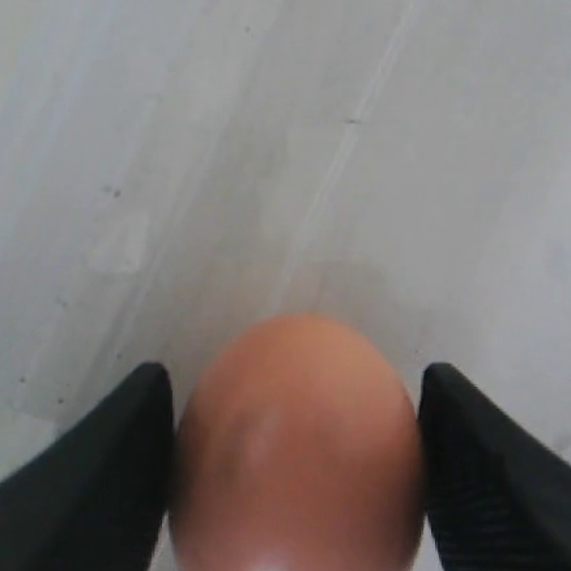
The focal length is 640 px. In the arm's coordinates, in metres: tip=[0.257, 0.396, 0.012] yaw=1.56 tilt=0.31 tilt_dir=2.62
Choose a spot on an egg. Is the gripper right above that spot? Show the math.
Egg: pixel (298, 477)
Going straight down, the gripper lands at: (294, 410)
Error right in the picture: about -0.004 m
Error up in the picture: about 0.000 m
Picture right, in the arm's axes = (cos(yaw), sin(yaw)) = (cos(1.56), sin(1.56)) = (0.011, 1.000)
Picture up, in the arm's axes = (-sin(yaw), cos(yaw)) = (-1.000, 0.011)
Move = error right * picture right + error up * picture up = -0.004 * (0.011, 1.000) + 0.000 * (-1.000, 0.011) = (0.000, -0.004) m
New position = tip + move = (0.257, 0.396) + (0.000, -0.004) = (0.257, 0.392) m
Length of the move = sqrt(0.000^2 + (-0.004)^2) = 0.004 m
Lined up (within 0.02 m)? 0.004 < 0.02, so yes
